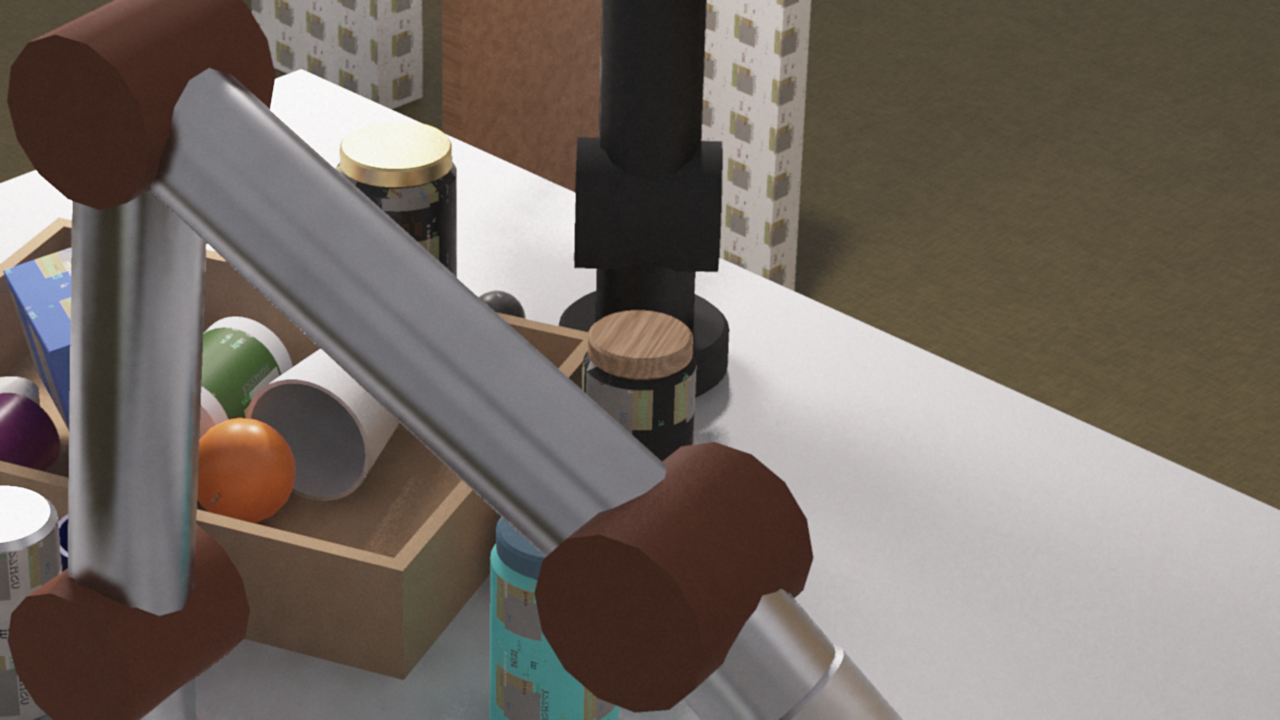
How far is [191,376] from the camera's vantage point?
5.189 ft

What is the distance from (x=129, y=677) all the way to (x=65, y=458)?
1.502 feet

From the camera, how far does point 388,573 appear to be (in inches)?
72.04

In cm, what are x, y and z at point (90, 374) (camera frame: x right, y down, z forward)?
(-26.6, 0.7, 156.8)

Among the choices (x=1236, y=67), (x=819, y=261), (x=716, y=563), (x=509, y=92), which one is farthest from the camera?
(x=1236, y=67)

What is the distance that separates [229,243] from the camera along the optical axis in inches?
57.60

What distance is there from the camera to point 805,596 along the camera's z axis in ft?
6.394

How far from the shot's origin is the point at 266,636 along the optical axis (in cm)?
188.6

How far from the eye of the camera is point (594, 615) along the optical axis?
137.3 cm

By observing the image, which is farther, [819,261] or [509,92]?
[819,261]

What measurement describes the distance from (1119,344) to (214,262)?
1964 millimetres

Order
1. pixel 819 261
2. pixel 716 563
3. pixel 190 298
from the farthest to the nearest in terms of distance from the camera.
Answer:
pixel 819 261 → pixel 190 298 → pixel 716 563

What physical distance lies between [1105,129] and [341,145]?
8.035ft

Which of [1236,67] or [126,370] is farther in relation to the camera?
[1236,67]

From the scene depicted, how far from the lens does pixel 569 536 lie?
53.76 inches

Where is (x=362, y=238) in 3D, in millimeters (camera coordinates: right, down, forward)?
(-124, -54, 1441)

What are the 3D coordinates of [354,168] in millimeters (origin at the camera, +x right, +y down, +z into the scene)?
(-188, -126, 2127)

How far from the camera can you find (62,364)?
190.1 cm

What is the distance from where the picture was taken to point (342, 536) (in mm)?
1988

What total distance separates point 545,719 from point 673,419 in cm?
27.5

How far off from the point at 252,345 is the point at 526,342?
659 mm

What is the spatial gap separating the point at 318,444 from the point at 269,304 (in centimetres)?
13.3

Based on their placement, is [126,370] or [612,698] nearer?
[612,698]
